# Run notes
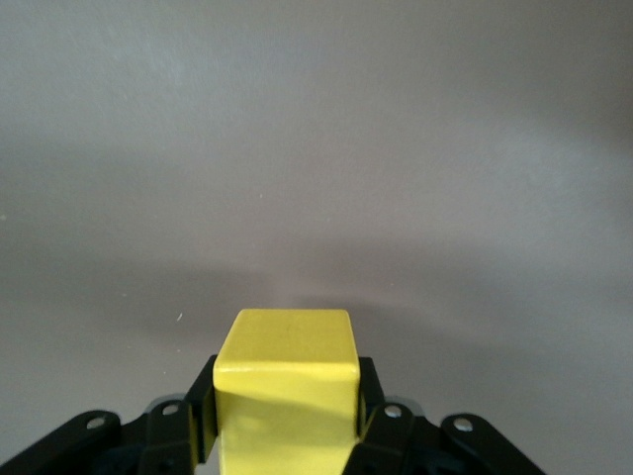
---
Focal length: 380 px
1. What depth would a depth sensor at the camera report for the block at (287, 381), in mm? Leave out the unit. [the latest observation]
126
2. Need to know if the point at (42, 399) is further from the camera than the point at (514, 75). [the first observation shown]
yes
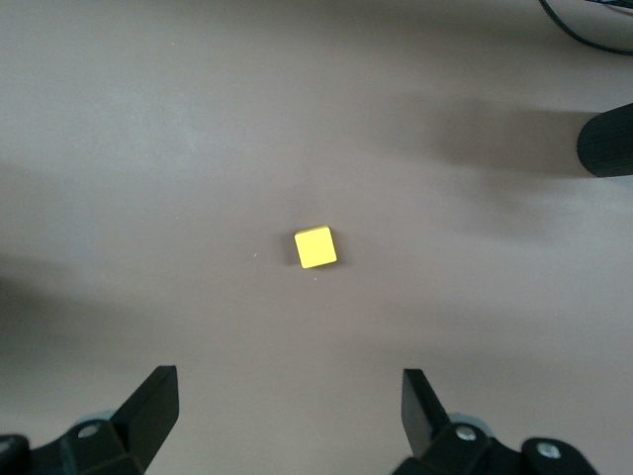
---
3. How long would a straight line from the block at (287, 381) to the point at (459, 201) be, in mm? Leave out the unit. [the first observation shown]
173
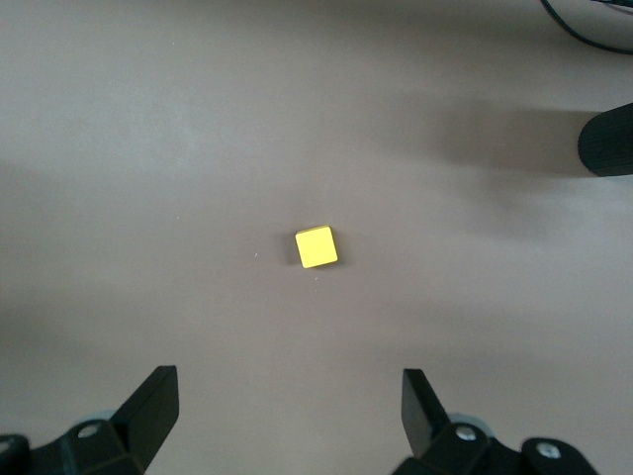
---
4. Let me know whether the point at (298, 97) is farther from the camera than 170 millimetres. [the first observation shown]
yes
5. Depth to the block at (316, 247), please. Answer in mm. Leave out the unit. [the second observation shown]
539
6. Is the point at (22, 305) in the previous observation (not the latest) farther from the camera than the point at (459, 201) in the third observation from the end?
yes
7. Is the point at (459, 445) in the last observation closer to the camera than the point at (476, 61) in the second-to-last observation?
yes
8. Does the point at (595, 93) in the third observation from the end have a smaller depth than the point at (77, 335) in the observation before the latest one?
yes
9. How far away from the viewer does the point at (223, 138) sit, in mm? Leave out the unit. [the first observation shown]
241
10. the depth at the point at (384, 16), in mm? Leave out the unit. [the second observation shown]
553
